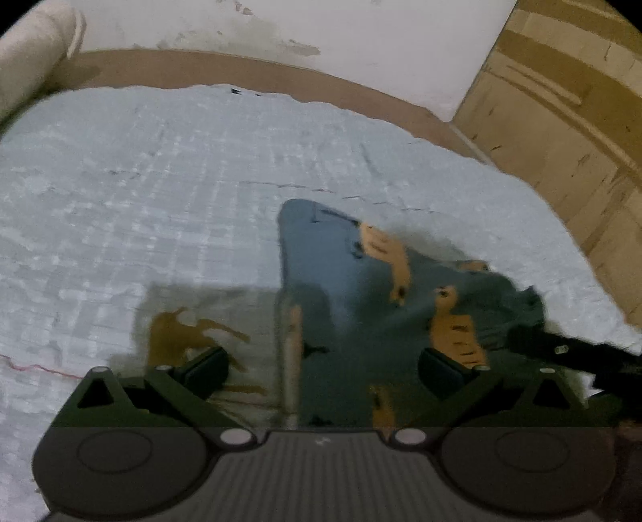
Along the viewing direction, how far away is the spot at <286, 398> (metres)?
The camera is 0.138 m from the spot at <286, 398>.
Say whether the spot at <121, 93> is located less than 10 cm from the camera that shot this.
No.
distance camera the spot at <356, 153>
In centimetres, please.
That's 37.9 cm.
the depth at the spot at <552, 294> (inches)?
The spot at <552, 294> sits about 13.3 in away.
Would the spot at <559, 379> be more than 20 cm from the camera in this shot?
No.
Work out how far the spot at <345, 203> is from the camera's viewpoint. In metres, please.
It's about 0.296 m away.
